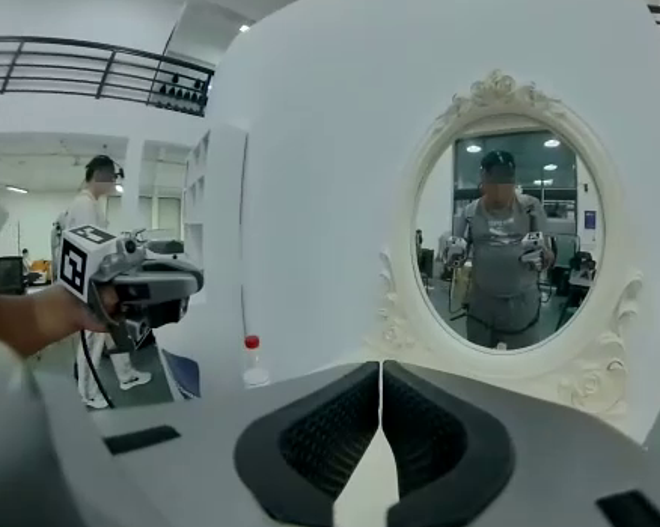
point column 234, row 362 ↔ point column 410, row 316 distance (millimeters):
1548
closest to lens, point column 410, row 316 or point column 339, row 235:
point column 410, row 316
depth difference (point column 234, row 362 farther than point column 510, row 348) (millimeters):
1239
